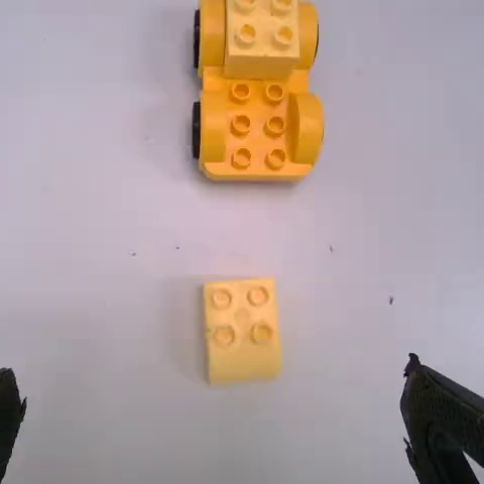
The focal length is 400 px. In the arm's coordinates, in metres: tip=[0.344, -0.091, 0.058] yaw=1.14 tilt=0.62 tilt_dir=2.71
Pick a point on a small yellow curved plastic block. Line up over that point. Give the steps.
Small yellow curved plastic block: at (242, 329)
Spot straight below the gripper: (211, 354)
Offset right in the picture ≈ 0.014 m
Offset up in the picture ≈ 0.011 m
Picture right, in the arm's axes = (cos(yaw), sin(yaw)) = (cos(1.14), sin(1.14)) = (0.418, 0.909)
Picture up, in the arm's axes = (-sin(yaw), cos(yaw)) = (-0.909, 0.418)
Move = offset right × picture right + offset up × picture up = 0.014 × (0.418, 0.909) + 0.011 × (-0.909, 0.418) = (-0.004, 0.017) m
New position = tip + move = (0.344, -0.091) + (-0.004, 0.017) = (0.340, -0.074) m
Distance to move = √((-0.004)² + 0.017²) = 0.017 m
Lined up already (within 0.02 m)? 0.017 < 0.02, so yes
